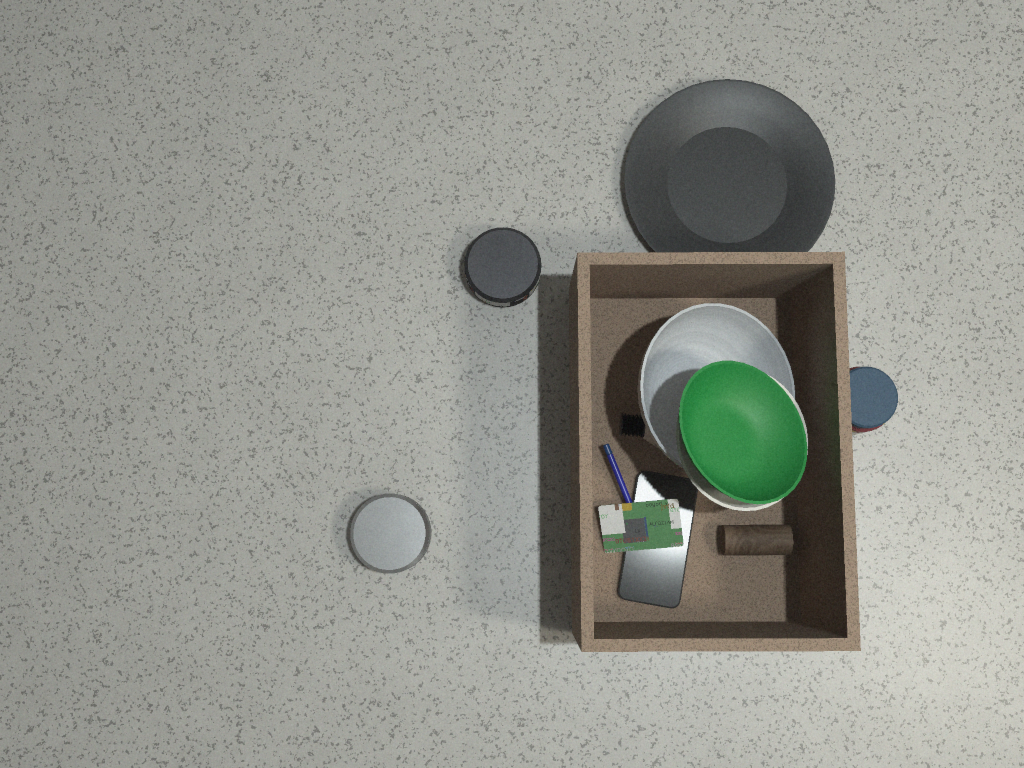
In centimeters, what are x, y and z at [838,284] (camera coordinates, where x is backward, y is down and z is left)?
(-106.2, -9.6, -31.6)

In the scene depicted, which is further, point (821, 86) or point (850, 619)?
point (821, 86)

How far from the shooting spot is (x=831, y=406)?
1071 millimetres

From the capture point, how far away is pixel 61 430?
121.7 cm

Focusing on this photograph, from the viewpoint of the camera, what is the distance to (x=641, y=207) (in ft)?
4.035

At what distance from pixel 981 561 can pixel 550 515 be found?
0.473m

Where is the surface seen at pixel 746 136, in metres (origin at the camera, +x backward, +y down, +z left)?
(-1.252, -0.283, -0.268)

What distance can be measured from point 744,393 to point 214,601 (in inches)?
23.99

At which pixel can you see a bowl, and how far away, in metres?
(742,432), 1.093 metres

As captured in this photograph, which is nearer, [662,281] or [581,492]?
[581,492]

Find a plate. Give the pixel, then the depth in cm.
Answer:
[729,172], 124.7 cm

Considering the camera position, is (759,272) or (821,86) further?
(821,86)

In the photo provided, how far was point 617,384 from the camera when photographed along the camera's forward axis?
4.000ft

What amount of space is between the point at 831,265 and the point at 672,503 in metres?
0.298

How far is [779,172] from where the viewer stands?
4.091ft

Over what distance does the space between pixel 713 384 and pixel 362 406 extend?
391 millimetres

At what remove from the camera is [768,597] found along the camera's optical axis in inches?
46.88

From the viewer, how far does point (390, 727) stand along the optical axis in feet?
3.865

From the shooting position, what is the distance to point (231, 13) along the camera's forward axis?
4.185ft
